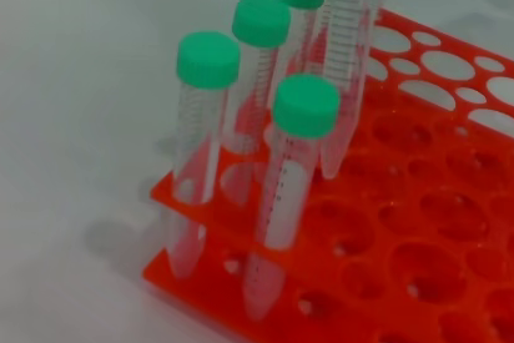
Please check if the green cap located at [307, 101]'s width goes beyond 8.6 millimeters.
Yes
From where this photo was taken, how far away is the green cap located at [307, 101], in millimetres? A rough figure will do.
237
